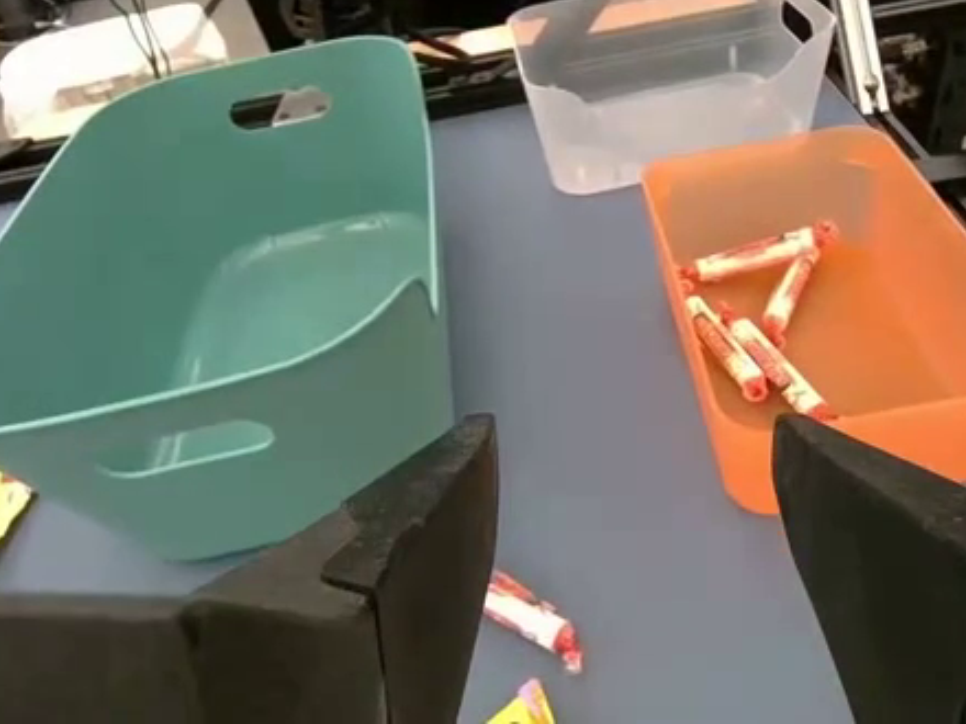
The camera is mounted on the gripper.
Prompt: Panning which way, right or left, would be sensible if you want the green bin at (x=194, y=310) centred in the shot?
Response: left

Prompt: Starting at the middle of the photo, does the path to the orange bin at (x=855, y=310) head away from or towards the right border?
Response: towards

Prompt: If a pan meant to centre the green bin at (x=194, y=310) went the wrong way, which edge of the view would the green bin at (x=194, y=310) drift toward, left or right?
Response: left

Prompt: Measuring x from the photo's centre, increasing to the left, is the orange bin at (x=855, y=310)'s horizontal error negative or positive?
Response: negative

